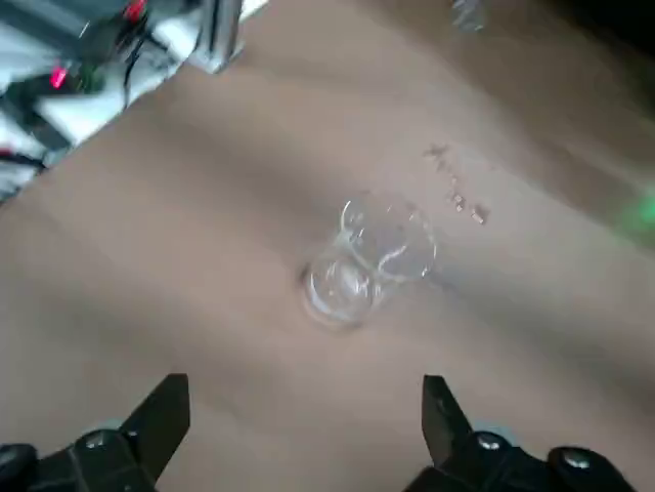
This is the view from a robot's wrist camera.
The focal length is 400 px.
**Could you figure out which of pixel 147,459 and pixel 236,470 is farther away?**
Pixel 236,470.

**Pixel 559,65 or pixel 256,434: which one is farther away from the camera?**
Pixel 559,65.

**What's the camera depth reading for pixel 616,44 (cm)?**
124.8 cm.

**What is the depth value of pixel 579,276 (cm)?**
60.5 cm.

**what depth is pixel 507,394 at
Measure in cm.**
45.1 cm.

